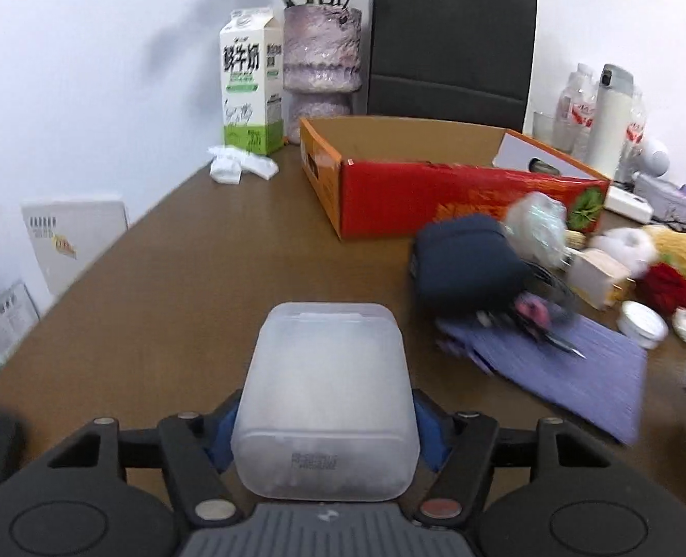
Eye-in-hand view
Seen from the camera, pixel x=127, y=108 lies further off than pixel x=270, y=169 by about 0.213 m.
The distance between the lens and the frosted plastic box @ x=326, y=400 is 0.115 m.
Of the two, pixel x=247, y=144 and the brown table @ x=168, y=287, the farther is pixel x=247, y=144.
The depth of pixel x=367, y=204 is 0.303 m.
